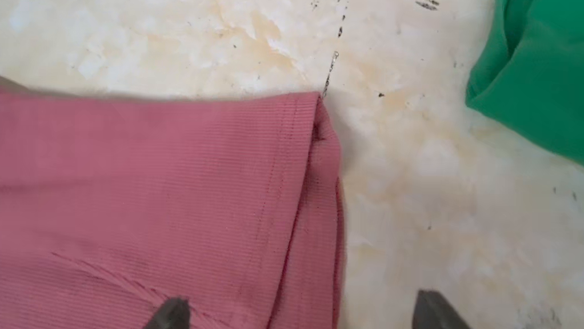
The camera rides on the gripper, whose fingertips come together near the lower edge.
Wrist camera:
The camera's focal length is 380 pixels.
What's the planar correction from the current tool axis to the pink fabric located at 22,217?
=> To line the gripper up with the pink fabric located at 22,217 in its own frame, it should move 13.9 cm to the left and 4.6 cm down.
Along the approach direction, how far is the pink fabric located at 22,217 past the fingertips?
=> For the fingertips to be even with the pink fabric located at 22,217, the arm must advance 9.0 cm.
